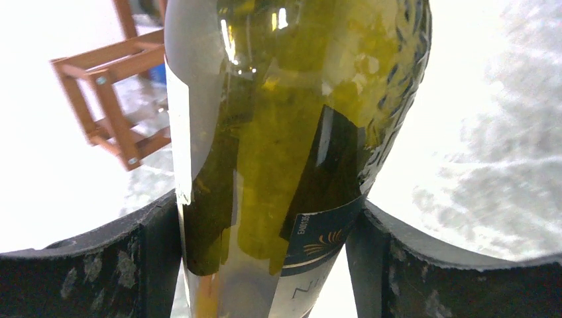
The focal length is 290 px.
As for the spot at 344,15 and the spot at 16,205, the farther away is the spot at 16,205.
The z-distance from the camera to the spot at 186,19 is 6 cm.
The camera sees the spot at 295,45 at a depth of 6 cm.
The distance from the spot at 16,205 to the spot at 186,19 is 61 cm.
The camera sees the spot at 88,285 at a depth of 7 cm.
